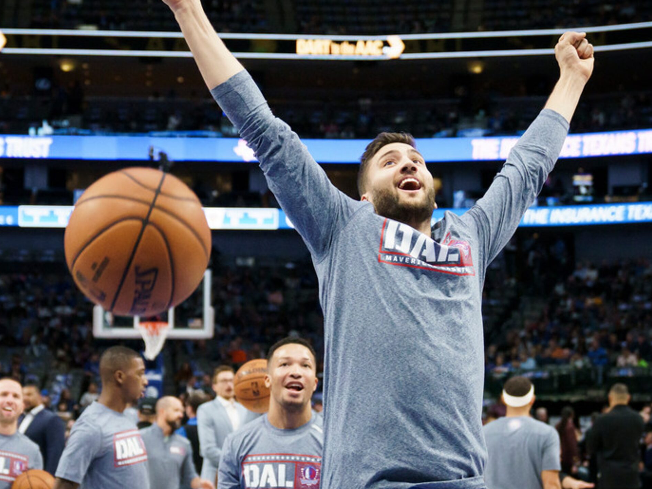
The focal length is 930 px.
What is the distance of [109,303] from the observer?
397 centimetres

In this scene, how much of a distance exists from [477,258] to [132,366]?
318 centimetres

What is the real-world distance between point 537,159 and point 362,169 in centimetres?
53

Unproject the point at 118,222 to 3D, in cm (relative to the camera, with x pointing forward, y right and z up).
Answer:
(410, -92, 10)

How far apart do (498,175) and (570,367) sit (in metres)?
17.2

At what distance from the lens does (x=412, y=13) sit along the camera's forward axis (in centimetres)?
3044

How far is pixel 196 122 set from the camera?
28090 millimetres

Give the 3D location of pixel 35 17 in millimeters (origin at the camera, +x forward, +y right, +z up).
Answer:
(29240, -9239, 7226)

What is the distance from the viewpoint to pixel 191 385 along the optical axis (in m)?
20.0

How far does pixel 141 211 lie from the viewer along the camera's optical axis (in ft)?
13.9

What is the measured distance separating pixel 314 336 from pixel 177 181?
20.8 meters

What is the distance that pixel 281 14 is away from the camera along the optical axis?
3091 centimetres

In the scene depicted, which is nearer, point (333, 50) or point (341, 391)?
point (341, 391)

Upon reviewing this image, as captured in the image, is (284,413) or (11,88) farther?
(11,88)

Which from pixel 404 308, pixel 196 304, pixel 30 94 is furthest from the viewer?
pixel 30 94

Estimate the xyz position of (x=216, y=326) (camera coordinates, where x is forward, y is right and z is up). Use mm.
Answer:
(25115, -2968, -2236)

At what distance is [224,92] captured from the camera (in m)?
2.23

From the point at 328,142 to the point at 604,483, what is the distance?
63.6 ft

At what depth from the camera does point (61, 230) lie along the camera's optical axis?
92.2ft

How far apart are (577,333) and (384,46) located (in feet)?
33.1

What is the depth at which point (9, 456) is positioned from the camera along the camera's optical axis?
580 cm

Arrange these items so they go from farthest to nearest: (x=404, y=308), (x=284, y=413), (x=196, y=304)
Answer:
(x=196, y=304), (x=284, y=413), (x=404, y=308)
